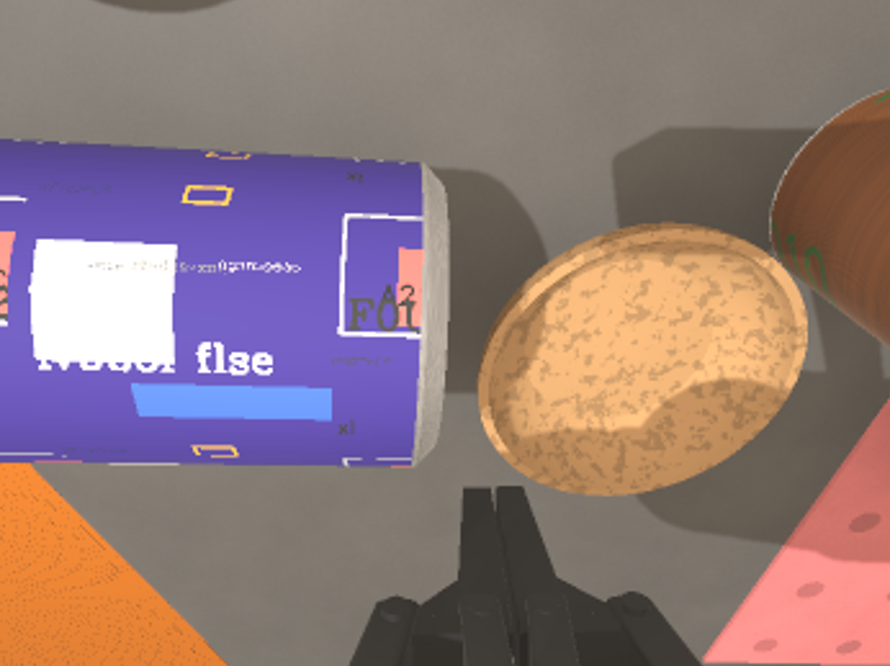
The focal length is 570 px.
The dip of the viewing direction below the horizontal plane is 58°.
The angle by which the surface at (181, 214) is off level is 59°.
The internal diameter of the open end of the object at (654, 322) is 3 inches.
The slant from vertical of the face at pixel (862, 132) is 0°.
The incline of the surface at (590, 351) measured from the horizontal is 0°.
